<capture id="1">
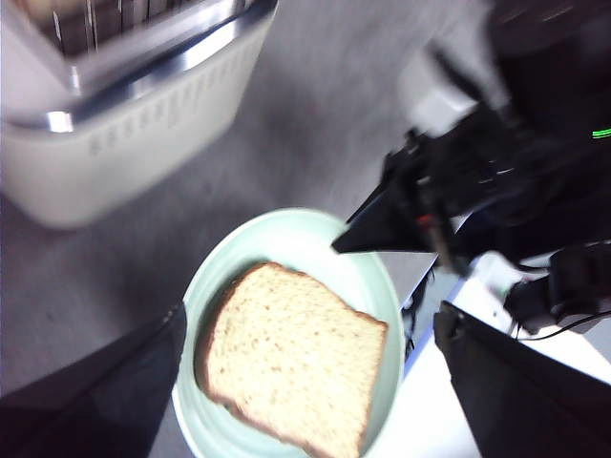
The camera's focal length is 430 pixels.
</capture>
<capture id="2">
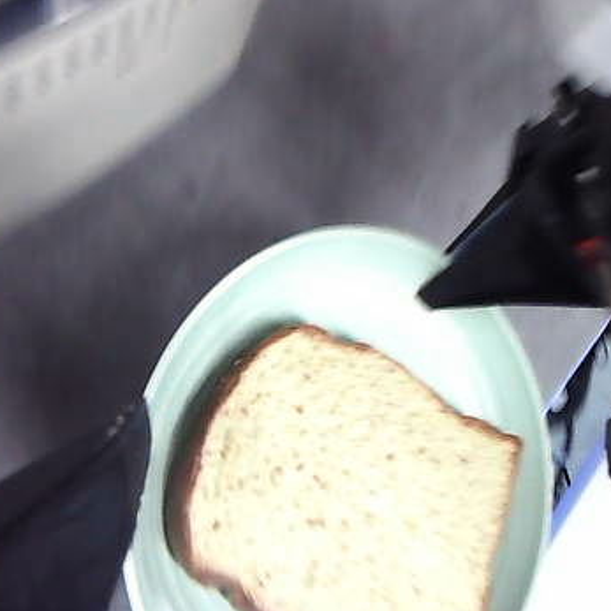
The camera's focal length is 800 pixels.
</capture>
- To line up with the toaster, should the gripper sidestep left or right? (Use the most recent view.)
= left
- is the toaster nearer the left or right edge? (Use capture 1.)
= left
